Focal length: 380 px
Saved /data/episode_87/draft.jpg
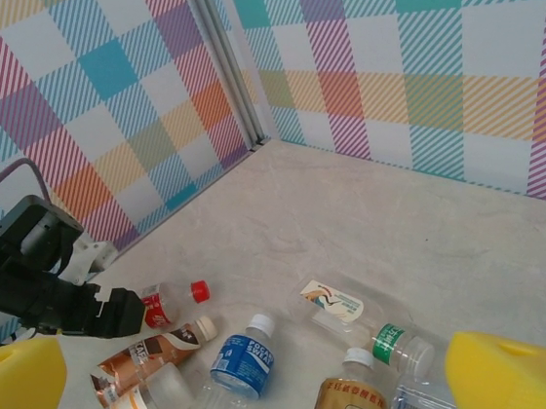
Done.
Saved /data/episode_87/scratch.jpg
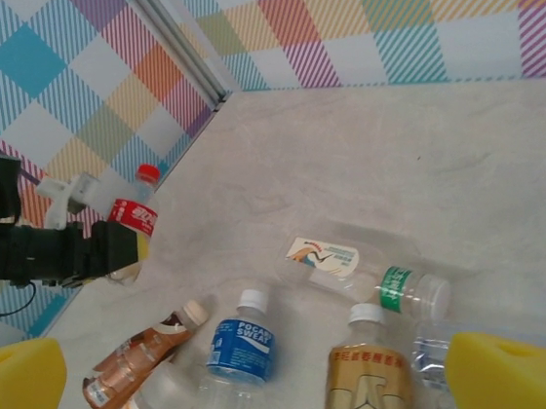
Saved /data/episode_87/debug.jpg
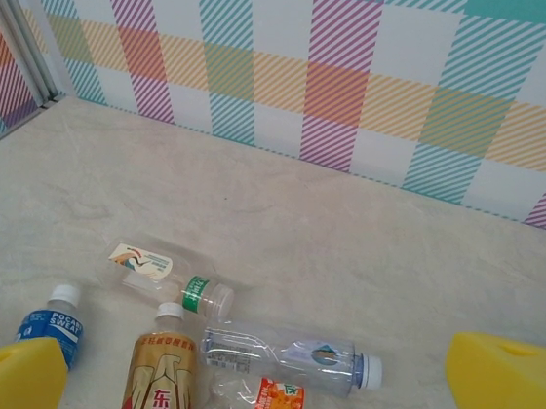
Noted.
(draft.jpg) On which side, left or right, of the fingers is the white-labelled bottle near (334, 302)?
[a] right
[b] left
[a] right

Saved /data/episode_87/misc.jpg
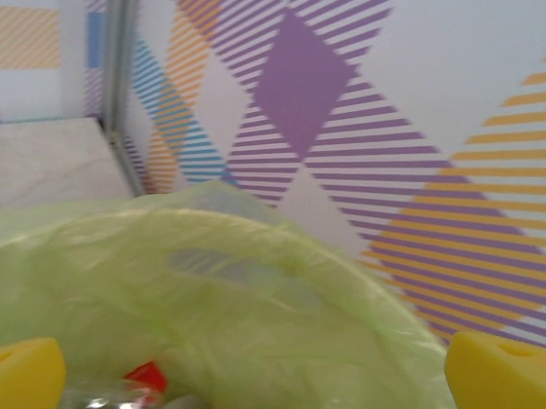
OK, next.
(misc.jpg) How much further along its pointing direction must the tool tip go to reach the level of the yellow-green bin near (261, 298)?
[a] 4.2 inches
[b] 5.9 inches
[a] 4.2 inches

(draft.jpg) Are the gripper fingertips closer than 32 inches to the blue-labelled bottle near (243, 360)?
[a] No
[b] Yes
[b] Yes

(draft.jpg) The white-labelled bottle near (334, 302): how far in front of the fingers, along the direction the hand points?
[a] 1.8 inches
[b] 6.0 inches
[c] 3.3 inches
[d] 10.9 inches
[d] 10.9 inches

